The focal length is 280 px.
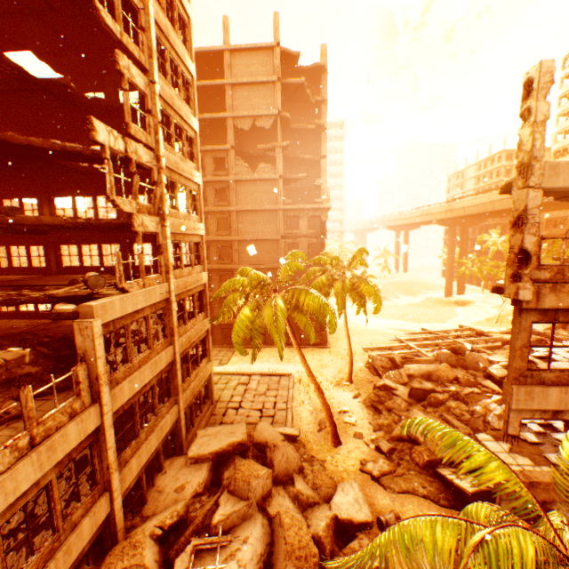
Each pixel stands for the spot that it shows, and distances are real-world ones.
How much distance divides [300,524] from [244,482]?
2341mm

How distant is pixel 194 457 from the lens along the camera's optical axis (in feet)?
41.2

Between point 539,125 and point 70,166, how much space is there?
1833 centimetres

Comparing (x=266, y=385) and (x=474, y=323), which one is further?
(x=474, y=323)

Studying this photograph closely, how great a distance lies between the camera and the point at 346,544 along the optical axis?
34.8 feet

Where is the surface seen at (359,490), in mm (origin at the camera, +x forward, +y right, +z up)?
(12305, 3249, -8902)

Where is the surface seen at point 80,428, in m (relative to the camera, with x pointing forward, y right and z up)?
(7.94, -5.69, -4.01)

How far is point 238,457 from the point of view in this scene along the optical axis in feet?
41.0

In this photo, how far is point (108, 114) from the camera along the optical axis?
15.1 meters

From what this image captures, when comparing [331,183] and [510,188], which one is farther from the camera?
[331,183]

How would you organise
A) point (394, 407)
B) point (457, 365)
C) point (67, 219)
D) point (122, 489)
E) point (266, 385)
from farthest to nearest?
point (457, 365) > point (266, 385) > point (394, 407) > point (67, 219) > point (122, 489)

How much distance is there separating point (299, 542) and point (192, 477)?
17.0 feet

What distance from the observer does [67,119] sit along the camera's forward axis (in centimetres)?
1549

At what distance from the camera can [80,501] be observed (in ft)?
26.8

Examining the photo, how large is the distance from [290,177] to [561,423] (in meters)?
27.1

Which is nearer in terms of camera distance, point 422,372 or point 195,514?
point 195,514

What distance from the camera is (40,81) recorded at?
11758 mm

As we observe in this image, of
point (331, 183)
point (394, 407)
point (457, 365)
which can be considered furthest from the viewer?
point (331, 183)

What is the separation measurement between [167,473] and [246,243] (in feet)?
74.5

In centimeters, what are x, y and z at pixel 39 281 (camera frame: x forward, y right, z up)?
(1524, -1312, 17)

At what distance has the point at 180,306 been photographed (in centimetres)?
1859

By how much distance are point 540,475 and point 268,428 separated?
1129 cm

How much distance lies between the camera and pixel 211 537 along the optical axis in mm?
9109
